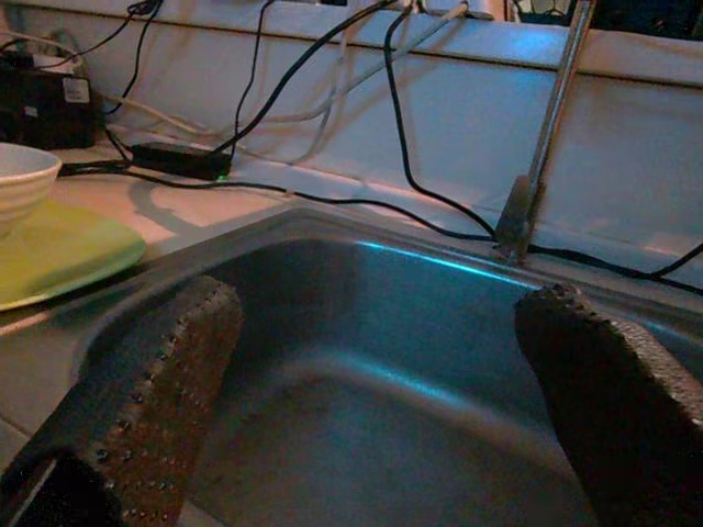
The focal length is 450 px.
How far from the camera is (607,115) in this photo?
1.434 feet

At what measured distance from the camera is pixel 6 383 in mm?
212

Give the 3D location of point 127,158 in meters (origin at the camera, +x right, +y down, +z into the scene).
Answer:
(-0.332, -0.147, 0.656)

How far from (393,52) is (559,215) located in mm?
259

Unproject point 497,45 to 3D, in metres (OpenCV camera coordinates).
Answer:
(0.150, -0.217, 0.448)

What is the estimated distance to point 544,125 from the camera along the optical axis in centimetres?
43.5

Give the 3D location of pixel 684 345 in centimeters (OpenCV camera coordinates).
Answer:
(28.7, 7.6, 37.4)

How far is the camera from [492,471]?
1.390 ft

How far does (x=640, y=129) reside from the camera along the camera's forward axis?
1.410 feet

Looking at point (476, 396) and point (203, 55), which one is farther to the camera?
point (203, 55)

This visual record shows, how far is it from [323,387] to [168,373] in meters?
0.449

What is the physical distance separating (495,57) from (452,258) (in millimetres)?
213

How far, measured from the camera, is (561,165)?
18.54 inches

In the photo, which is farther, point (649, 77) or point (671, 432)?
point (649, 77)

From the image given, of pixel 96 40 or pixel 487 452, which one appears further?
pixel 96 40

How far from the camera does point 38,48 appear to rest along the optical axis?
0.717 metres

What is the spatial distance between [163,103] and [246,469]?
537mm

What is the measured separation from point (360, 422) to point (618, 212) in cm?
35.3

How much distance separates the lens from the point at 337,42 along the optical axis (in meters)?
0.508

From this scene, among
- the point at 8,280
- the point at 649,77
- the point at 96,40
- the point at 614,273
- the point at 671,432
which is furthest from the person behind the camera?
the point at 96,40

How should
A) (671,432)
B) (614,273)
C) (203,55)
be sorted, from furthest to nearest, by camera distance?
1. (203,55)
2. (614,273)
3. (671,432)

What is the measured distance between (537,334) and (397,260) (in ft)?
1.276

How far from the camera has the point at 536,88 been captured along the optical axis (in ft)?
1.484
